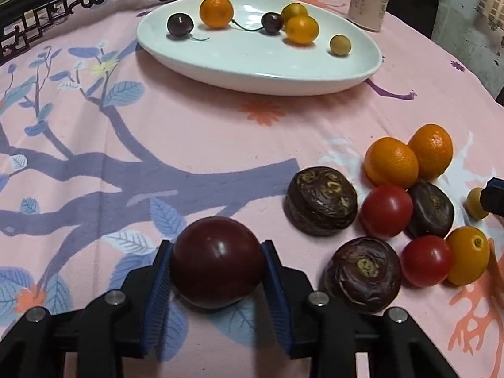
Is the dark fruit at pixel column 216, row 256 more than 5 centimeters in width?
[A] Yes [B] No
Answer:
B
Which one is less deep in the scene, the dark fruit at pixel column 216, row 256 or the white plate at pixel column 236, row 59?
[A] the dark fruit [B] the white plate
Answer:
A
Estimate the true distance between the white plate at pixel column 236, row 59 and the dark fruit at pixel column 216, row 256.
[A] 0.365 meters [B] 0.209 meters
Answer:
B
